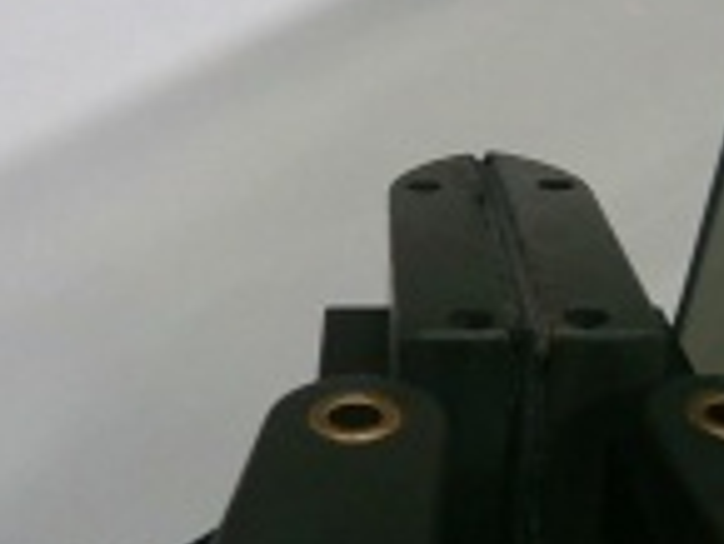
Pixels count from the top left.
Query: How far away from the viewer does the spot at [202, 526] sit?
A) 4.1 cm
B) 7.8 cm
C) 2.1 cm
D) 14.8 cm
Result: D
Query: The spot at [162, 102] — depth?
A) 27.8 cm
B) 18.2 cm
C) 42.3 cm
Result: B
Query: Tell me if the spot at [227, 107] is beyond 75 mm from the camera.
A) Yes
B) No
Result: A
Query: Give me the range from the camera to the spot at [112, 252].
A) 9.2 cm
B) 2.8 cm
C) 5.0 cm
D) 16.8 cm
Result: D
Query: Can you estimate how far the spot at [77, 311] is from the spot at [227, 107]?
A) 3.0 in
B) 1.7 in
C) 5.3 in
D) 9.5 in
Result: B
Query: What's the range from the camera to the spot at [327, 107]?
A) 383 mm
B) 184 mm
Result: B
